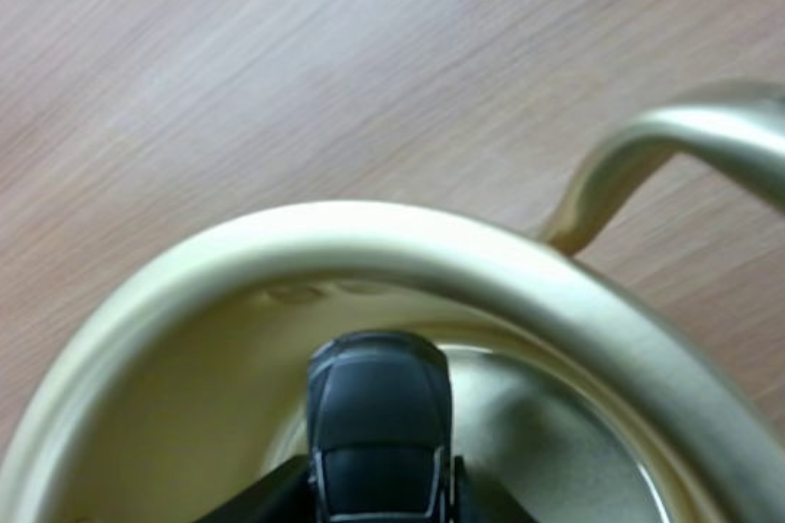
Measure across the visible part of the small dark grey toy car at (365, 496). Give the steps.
Actual size: about 2.4 cm
Endpoints: (315, 496), (449, 496)
Apparent size = 449 - 315 = 134 px
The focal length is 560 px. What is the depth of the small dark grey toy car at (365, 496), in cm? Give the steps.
Depth = focal length * actual size / apparent size = 560 * 2.4 / 134 = 10.0 cm
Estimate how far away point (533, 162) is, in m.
0.149
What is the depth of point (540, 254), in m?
0.082
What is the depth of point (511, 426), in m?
0.147
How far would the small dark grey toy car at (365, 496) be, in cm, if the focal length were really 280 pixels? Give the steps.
Depth = focal length * actual size / apparent size = 280 * 2.4 / 134 = 5.0 cm
